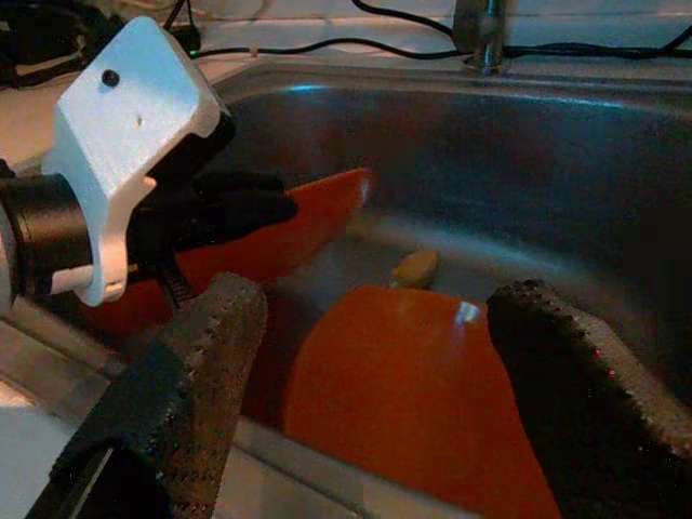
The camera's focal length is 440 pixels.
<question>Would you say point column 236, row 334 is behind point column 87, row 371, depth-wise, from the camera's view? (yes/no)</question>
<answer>no</answer>
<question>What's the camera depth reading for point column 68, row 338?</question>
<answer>approx. 19.1 cm</answer>
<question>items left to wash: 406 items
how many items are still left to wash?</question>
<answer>There are 406 items left to wash.</answer>
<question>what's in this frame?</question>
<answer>A wrist or gripper camera view over a metal sink, with dark textured gripper fingers near an orange sheet-like item, a small tan object in the basin, and a second white-and-black robot gripper on the left by another orange piece.</answer>
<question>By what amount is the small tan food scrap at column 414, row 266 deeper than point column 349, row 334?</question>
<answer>approx. 12.5 cm</answer>
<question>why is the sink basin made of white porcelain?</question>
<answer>It isn't white porcelain, the basin looks like grey metal.</answer>
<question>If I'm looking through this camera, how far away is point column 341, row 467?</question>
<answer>approx. 13.6 cm</answer>
